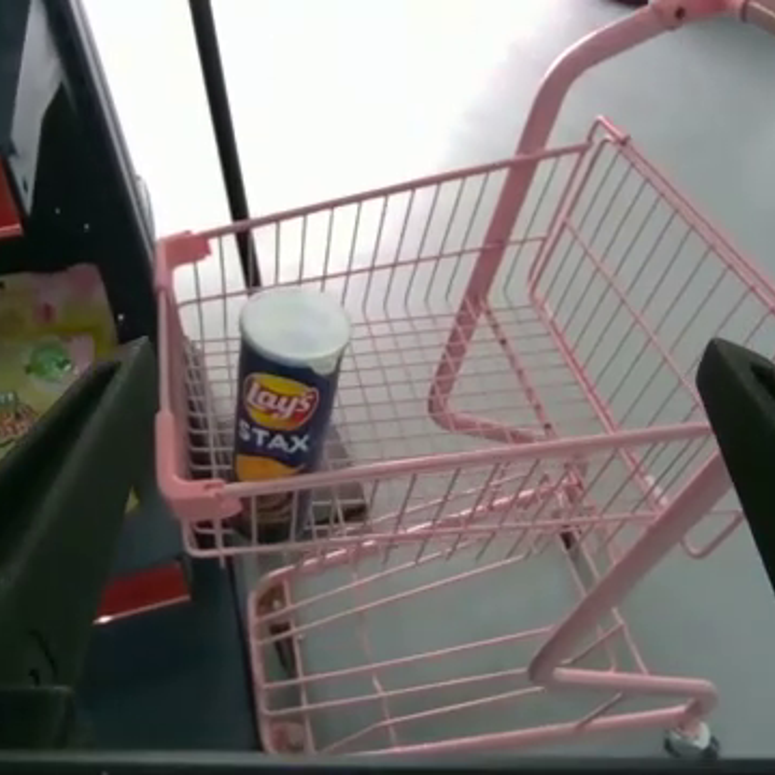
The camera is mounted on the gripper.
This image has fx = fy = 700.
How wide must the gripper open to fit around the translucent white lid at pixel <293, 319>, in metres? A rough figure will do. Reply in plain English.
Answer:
0.07 meters
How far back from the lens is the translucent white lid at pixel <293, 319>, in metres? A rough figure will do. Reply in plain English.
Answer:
I'd say 0.43 meters.
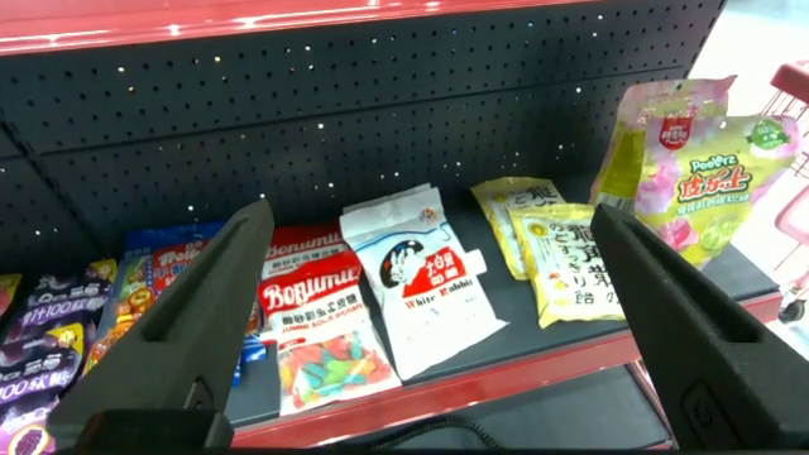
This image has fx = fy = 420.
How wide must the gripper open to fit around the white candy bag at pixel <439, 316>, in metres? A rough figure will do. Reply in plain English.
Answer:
0.12 meters
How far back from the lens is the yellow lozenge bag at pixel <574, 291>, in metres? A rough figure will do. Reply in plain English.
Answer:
I'd say 0.51 meters.
